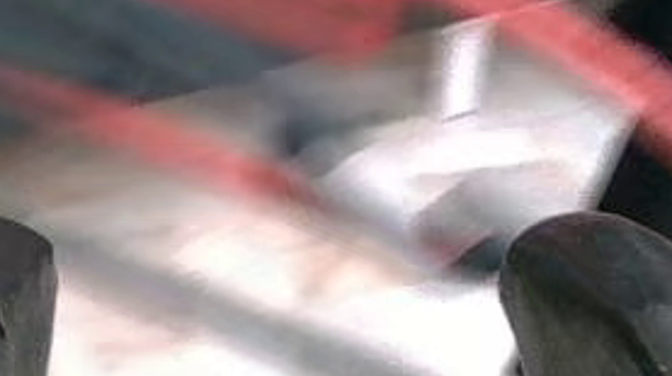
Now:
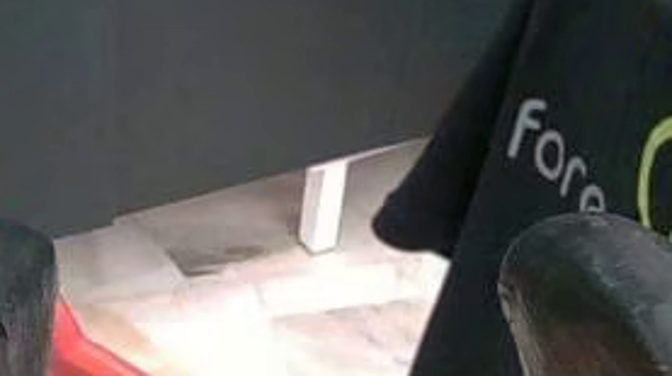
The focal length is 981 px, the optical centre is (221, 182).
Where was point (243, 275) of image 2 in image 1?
[378, 137]
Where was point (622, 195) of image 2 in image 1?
out of view
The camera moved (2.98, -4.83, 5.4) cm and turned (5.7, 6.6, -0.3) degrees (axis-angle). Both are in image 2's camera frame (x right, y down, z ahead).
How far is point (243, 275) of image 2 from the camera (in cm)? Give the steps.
In image 1: (378, 137)
Lens distortion: small
Corrected for the turn = (378, 137) rotated by (-5.7, -6.6, 0.3) degrees = (264, 235)
Disparity in y = 235 - 275 = -40 px
Pixels from centre = 235 - 182 = 53 px
Depth = (focal length * move down - pixels from centre * move ahead) / disparity = (981 * (-4.83) - 53 * 5.4) / (-40) = (-4738.23 - 286.2) / (-40) = -5024.43 / (-40) = 125.6 cm
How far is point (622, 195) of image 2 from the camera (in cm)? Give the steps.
In image 1: out of view, so can't triangulate
Estimated depth ~ 39.2 cm
